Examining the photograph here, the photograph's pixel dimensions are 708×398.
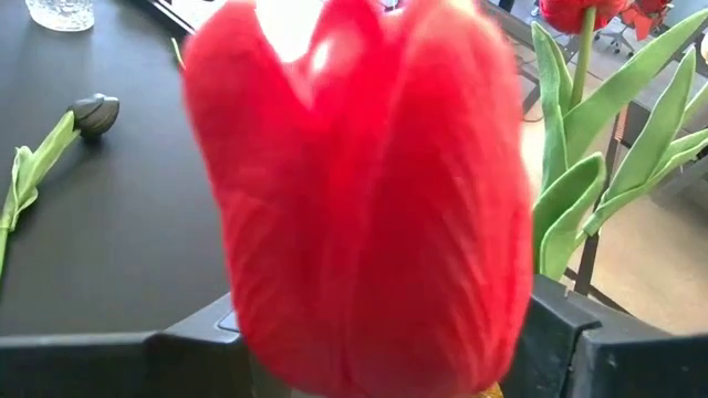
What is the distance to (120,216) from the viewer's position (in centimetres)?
30.4

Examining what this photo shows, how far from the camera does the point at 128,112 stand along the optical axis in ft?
1.261

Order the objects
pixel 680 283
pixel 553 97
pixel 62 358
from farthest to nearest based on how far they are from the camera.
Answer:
pixel 680 283
pixel 553 97
pixel 62 358

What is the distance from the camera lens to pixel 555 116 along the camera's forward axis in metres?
0.170

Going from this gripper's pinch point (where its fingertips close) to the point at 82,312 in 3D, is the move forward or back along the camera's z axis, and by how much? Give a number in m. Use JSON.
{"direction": "forward", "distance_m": 0.138}

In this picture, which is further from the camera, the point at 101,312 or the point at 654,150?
the point at 101,312

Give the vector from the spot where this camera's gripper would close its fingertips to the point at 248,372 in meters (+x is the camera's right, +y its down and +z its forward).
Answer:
(-0.029, 0.010, -0.050)

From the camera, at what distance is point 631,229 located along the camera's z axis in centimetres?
229.3

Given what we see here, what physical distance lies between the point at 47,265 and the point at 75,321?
0.052 metres

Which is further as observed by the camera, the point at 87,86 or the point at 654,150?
the point at 87,86

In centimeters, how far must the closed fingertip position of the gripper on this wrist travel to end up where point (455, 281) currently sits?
5.2

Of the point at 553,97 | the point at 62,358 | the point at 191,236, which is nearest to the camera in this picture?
the point at 62,358

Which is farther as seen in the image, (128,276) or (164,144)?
(164,144)

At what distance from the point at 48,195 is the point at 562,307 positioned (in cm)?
37.5

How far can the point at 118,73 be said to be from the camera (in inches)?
16.47

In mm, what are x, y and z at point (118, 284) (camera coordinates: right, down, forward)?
(-182, 65, 267)

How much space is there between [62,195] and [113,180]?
0.125ft

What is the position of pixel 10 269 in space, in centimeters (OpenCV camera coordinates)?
(-24.6, 5.0, 25.1)

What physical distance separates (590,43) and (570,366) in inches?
6.06

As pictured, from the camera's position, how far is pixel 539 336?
7.0cm

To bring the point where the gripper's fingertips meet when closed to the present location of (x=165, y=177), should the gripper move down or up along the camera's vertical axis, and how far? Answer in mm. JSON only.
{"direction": "up", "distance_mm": 39}

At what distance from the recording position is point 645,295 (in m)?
1.897

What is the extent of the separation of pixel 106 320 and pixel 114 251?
0.057 meters

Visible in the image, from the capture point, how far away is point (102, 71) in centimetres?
41.2

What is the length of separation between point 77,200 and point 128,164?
2.20 inches

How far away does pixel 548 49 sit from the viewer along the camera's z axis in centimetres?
17.5

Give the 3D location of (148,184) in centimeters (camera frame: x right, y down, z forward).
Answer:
(-19.9, -1.3, 33.5)
